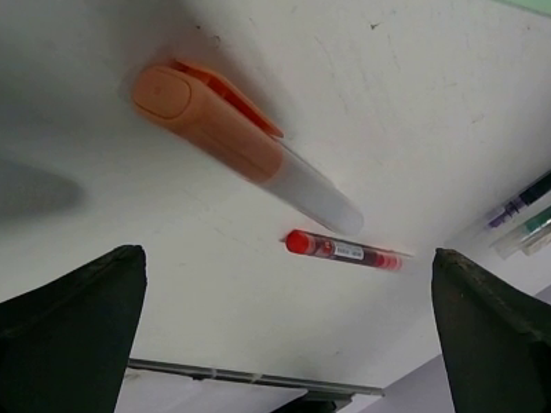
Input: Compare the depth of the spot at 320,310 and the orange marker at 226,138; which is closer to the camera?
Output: the orange marker at 226,138
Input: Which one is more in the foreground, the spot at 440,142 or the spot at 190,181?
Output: the spot at 190,181
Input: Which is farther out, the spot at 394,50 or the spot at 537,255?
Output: the spot at 537,255
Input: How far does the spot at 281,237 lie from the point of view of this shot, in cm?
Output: 24.0 cm
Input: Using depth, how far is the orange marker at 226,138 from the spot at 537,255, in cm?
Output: 50.9 cm
